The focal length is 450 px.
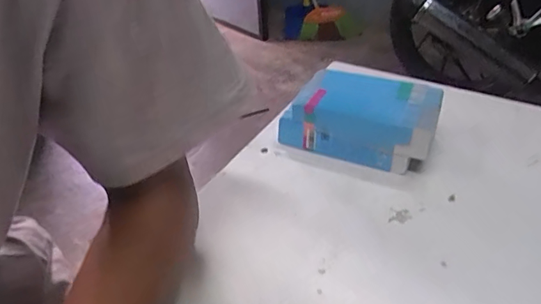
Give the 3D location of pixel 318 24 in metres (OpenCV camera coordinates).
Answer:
(0.247, -0.652, 2.295)

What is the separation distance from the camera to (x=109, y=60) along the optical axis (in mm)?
279

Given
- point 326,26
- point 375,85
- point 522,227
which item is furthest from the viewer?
point 326,26

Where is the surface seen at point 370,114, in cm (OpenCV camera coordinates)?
(10.9, -4.1, 48.9)

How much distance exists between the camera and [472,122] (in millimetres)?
542

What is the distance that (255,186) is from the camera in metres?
0.478

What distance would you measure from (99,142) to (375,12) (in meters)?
1.845

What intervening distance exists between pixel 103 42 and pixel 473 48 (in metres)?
1.301

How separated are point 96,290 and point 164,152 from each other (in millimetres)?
104

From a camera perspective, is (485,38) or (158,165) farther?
(485,38)

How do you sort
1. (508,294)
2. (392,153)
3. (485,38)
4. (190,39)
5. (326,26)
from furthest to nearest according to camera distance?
1. (326,26)
2. (485,38)
3. (392,153)
4. (508,294)
5. (190,39)

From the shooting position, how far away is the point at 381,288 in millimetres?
374

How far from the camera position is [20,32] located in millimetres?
247

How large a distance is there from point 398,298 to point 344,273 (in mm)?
47

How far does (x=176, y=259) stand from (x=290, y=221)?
13.2 cm

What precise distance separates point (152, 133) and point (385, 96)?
11.26 inches

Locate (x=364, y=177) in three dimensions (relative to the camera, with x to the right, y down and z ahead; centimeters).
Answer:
(9.9, 2.7, 47.3)

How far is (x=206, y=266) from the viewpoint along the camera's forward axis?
0.387 m

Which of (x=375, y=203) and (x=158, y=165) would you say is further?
(x=375, y=203)

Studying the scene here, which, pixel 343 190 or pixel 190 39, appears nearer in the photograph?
pixel 190 39

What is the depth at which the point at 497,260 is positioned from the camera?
389 mm

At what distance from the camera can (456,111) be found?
557 millimetres

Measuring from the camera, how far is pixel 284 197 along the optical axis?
46.1cm
